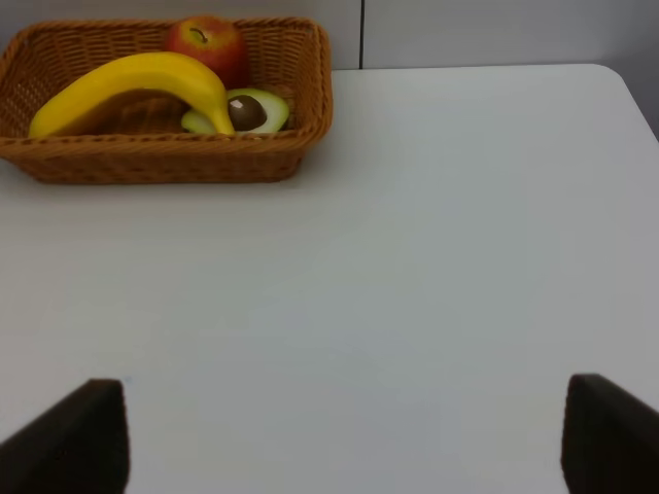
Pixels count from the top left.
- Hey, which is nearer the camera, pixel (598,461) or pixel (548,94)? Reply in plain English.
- I'd say pixel (598,461).
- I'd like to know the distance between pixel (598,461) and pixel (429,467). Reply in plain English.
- ~25.9 centimeters
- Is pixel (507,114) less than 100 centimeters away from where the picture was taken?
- yes
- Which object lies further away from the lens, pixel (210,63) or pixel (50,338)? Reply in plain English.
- It's pixel (210,63).
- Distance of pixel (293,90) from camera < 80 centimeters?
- yes
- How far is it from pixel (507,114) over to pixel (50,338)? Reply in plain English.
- About 42.4 centimeters, straight-line.
